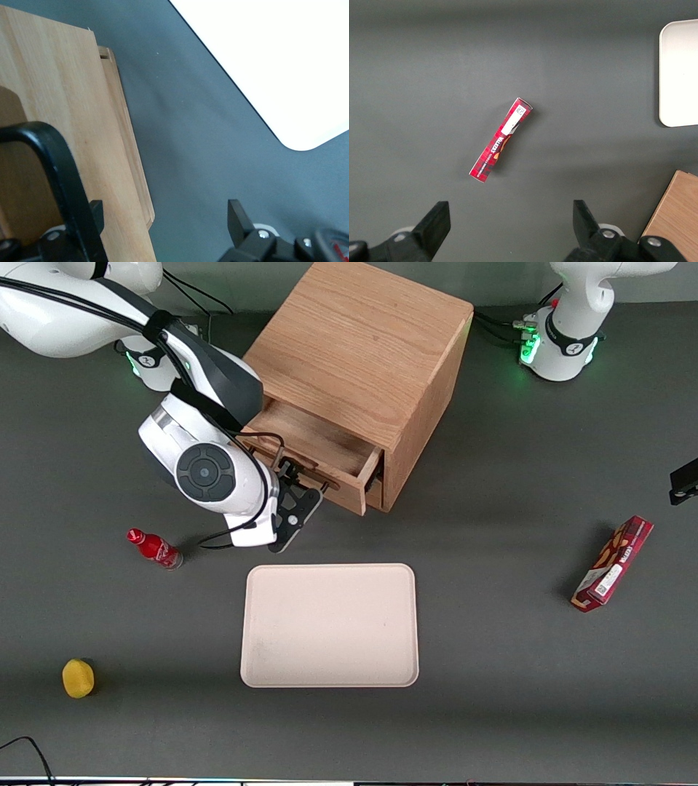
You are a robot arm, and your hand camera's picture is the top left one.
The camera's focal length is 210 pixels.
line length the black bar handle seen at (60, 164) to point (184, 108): 27.9 cm
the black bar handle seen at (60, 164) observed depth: 9.3 cm
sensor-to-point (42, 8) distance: 38.1 cm
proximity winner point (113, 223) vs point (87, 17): point (113, 223)
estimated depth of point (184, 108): 35.9 cm
